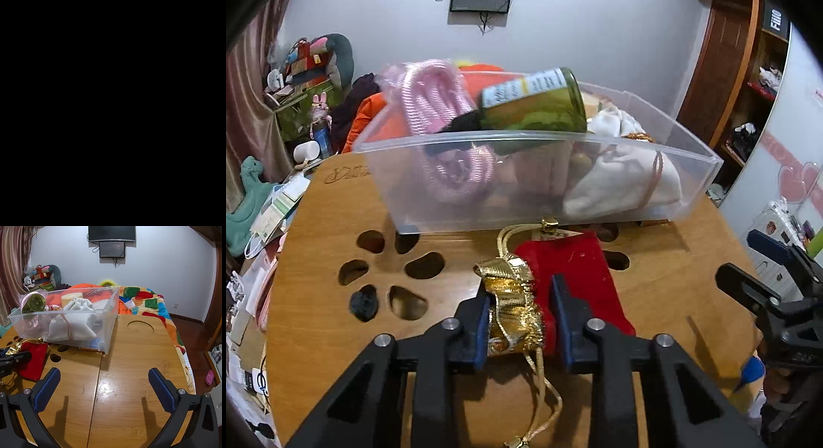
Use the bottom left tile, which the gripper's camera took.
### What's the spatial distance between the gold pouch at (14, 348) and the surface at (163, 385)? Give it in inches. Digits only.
9.8

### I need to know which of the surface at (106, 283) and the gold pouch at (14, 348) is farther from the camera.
surface at (106, 283)

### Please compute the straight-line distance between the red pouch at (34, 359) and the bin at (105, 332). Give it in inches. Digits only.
5.4

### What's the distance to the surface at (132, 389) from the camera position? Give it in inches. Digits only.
5.4

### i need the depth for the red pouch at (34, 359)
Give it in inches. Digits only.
6.0

